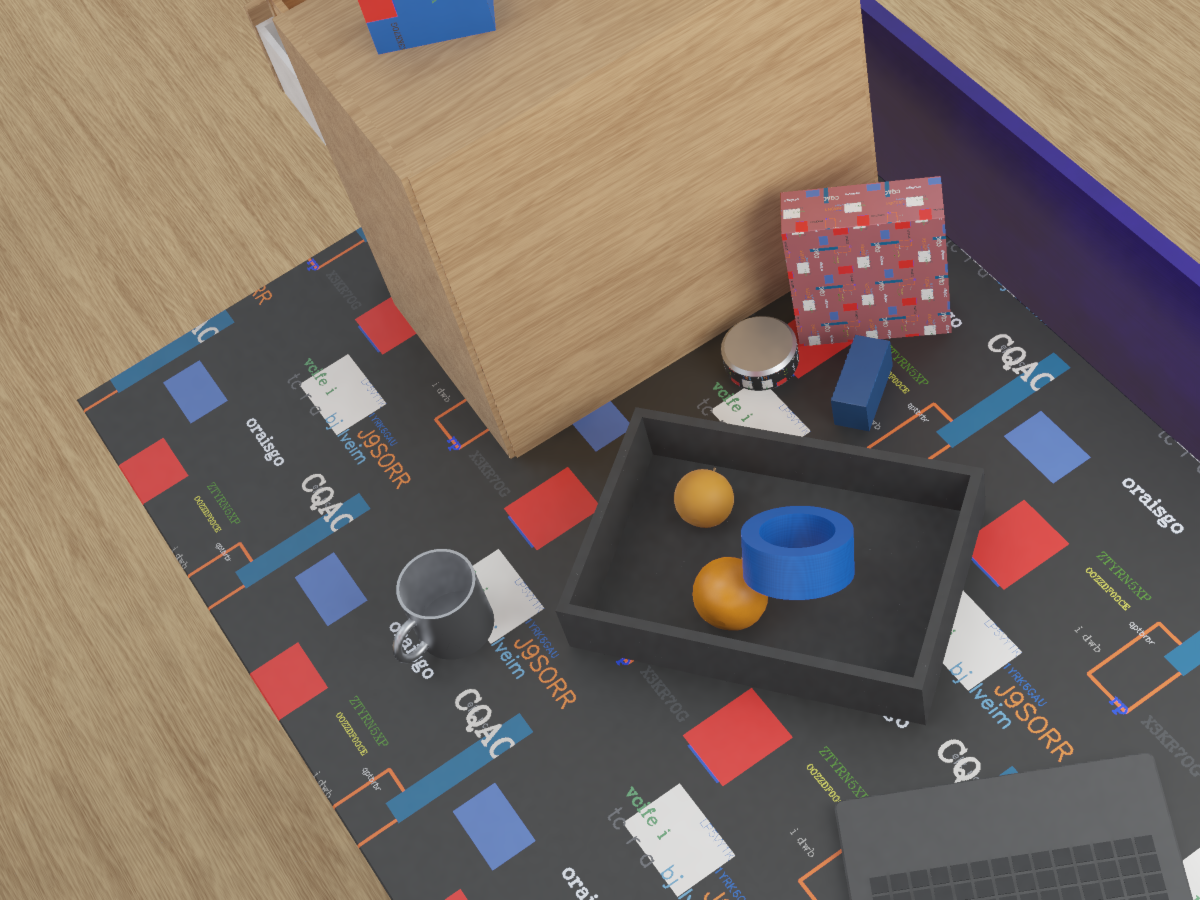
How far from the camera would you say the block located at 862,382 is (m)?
approx. 2.12 metres
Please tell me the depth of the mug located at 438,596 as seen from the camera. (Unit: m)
approx. 2.12 metres
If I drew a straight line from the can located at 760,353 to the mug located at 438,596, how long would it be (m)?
approx. 0.45 metres
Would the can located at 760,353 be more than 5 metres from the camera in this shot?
no
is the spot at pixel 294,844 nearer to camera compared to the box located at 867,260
no
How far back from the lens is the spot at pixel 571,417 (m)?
approx. 2.21 metres
